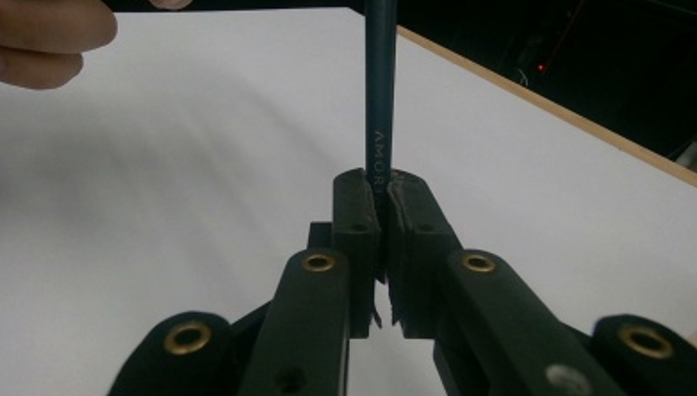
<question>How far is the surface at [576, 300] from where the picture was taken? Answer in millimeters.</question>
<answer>About 199 mm</answer>
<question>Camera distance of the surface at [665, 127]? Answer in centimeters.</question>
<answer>About 136.5 cm</answer>
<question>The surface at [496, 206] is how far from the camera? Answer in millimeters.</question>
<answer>About 250 mm</answer>
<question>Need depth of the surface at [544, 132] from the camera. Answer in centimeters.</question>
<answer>About 35.3 cm</answer>
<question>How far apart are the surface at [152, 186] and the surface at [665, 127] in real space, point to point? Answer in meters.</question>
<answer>About 1.704 m</answer>
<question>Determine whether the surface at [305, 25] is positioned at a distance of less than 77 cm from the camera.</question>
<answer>Yes</answer>
